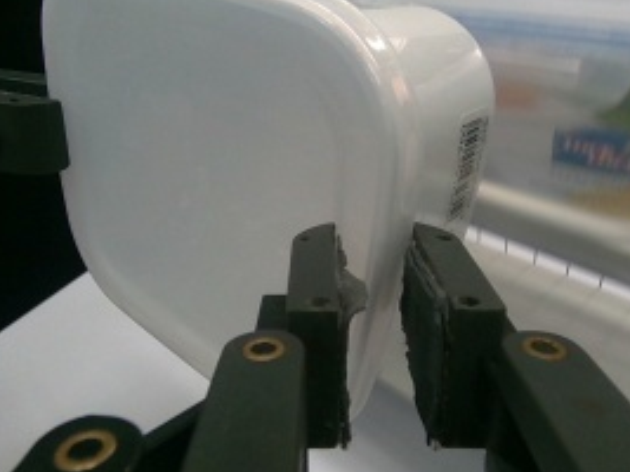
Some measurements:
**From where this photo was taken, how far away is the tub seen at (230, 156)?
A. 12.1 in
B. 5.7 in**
B. 5.7 in

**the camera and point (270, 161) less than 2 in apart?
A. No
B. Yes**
A. No

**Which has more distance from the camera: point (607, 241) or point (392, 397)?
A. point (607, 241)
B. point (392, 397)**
B. point (392, 397)

